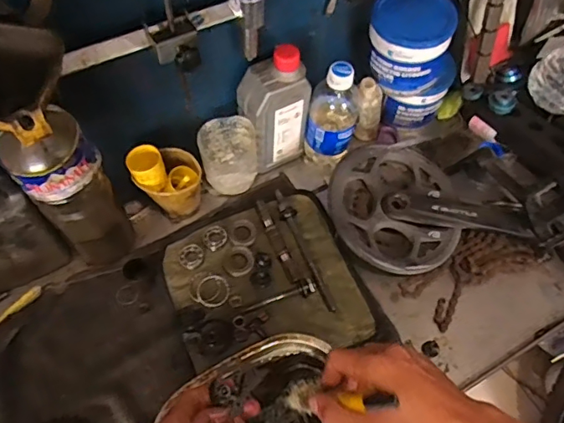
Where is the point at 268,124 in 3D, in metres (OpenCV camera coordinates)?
(-0.017, -0.108, 0.623)

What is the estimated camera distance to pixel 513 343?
580mm

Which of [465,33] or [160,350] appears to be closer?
[160,350]

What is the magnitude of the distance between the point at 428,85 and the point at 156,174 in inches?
14.70

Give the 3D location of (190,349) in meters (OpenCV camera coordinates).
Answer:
(-0.105, 0.158, 0.577)

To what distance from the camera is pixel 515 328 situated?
0.59 m

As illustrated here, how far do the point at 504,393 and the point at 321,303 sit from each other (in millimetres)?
1000

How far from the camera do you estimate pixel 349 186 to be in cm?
65.7

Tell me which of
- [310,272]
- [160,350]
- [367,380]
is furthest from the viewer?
[310,272]

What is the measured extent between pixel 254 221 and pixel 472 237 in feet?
0.93

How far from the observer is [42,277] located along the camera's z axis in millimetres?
625

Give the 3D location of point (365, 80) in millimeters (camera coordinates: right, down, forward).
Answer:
(107, -168, 646)

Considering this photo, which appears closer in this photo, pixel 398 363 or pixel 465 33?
pixel 398 363

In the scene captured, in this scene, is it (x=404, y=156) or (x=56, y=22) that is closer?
(x=56, y=22)

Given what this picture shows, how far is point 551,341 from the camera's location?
1.16 meters

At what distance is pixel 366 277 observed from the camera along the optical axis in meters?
0.63

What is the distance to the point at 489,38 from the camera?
0.67 metres

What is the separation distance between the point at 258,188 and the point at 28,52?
0.34m

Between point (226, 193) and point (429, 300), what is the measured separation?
0.30 metres

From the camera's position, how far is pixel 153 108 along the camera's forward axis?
1.924 feet

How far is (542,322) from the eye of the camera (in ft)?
1.95

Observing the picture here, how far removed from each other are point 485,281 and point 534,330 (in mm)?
76

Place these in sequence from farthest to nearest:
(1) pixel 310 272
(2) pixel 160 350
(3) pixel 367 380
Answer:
1. (1) pixel 310 272
2. (2) pixel 160 350
3. (3) pixel 367 380
